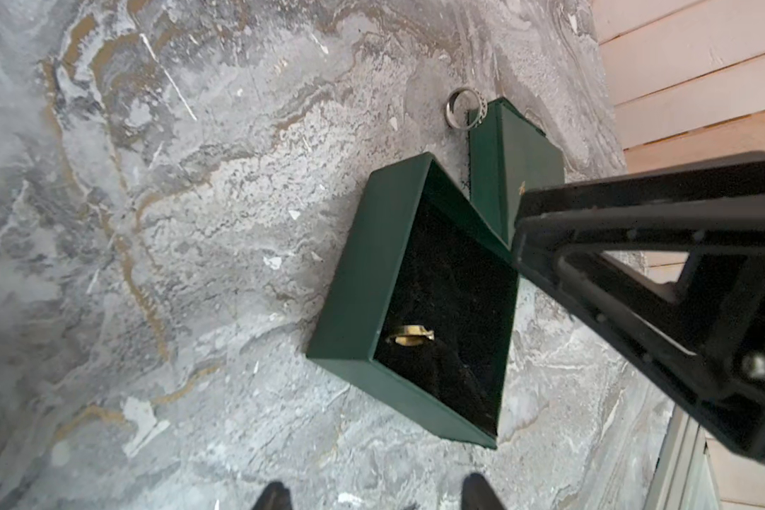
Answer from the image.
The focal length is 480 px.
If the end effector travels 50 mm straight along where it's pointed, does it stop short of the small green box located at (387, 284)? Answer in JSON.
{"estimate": true}

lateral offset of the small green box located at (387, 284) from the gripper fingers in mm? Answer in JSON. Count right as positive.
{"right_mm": 3}

